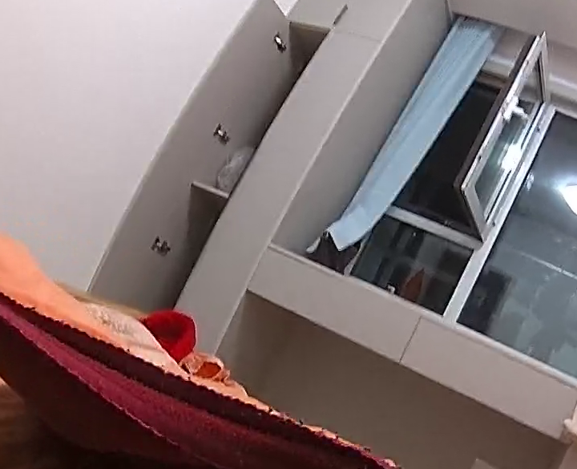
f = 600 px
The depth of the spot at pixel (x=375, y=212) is 2.52 m.
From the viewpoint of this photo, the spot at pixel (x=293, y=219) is 2.37 m away.
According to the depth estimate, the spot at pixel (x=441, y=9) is 2.70 m from the camera.
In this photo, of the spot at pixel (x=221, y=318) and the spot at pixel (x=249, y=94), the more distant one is the spot at pixel (x=249, y=94).
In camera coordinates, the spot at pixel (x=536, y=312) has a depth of 2.57 m.
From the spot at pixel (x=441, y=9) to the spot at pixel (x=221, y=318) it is 1.76 m.
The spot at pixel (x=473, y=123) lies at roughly 2.87 m from the camera.
